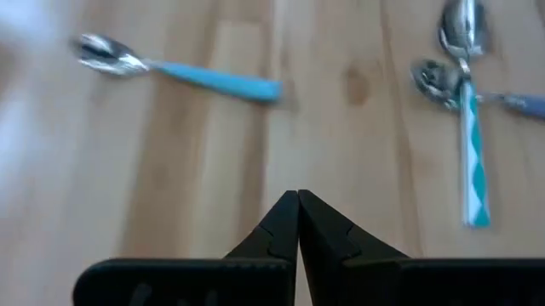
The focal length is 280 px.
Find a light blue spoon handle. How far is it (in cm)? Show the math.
Position in the image: (249, 87)
Endpoints: (163, 72), (281, 93)
Size in the image = √((281 - 163)² + (93 - 72)²) = 120 px
Actual size ≈ 8.9 cm
Distance from the camera = focal length · actual size / size in the image = 280 · 8.9 / 120 = 20.8 cm
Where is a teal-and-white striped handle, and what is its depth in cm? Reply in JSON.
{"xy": [473, 177], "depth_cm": 17.1}
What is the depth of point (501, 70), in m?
0.207
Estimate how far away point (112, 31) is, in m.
0.220
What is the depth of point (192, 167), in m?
0.182
